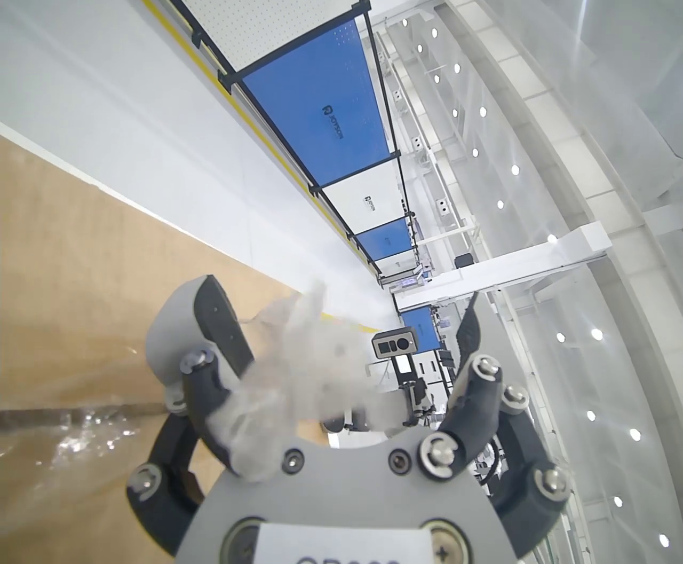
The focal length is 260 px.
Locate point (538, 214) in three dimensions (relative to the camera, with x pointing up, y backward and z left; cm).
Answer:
(135.0, -493.2, -379.1)

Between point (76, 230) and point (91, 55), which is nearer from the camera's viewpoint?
point (76, 230)

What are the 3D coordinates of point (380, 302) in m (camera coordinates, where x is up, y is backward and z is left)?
(-0.393, -4.983, -0.659)

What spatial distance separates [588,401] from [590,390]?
25.8cm

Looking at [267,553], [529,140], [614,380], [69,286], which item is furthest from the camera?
[529,140]

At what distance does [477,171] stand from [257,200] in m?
6.18

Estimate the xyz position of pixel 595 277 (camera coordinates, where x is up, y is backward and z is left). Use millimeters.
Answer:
(71, -4071, -4181)

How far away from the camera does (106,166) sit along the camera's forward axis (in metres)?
0.88

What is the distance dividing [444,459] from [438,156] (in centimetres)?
754.8

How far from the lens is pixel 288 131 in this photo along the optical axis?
7.577 feet

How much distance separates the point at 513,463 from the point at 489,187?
7217 millimetres

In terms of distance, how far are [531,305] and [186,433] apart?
7271mm

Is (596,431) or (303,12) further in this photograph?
(596,431)

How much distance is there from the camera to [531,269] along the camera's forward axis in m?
4.47

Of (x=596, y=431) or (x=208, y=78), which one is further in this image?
(x=596, y=431)

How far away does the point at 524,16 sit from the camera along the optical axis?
12.949 ft

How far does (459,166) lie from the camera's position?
632.9 cm

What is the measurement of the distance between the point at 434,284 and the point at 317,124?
13.339ft

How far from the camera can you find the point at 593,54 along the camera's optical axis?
3193mm

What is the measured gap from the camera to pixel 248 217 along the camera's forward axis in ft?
5.55

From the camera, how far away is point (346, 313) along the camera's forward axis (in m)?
3.02

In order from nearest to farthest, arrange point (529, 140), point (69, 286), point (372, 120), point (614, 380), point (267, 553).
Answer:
1. point (267, 553)
2. point (69, 286)
3. point (372, 120)
4. point (614, 380)
5. point (529, 140)

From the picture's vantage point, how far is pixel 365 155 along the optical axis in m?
2.71
